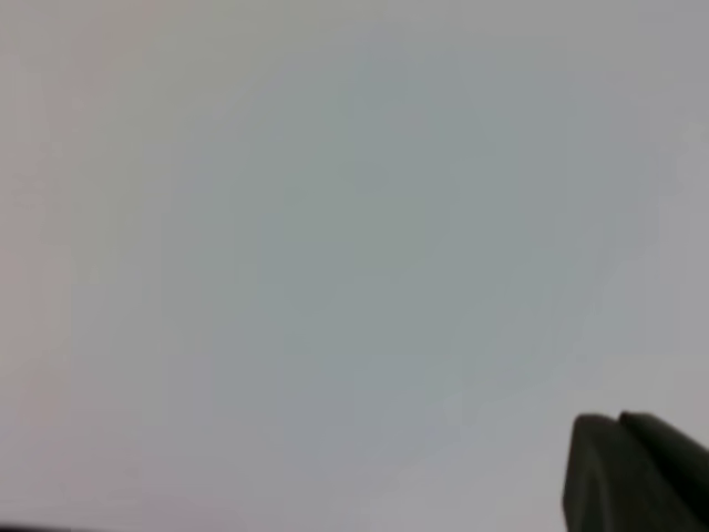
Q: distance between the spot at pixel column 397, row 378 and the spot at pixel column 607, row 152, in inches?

roughly 7.5 inches

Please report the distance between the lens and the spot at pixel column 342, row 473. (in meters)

roughly 0.473 meters

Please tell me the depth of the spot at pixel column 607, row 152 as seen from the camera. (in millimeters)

roughly 400 millimeters

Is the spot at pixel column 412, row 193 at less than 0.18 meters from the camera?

no

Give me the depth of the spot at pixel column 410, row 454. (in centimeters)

roughly 46.6 centimeters

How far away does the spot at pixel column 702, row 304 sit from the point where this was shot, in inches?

roughly 16.8 inches

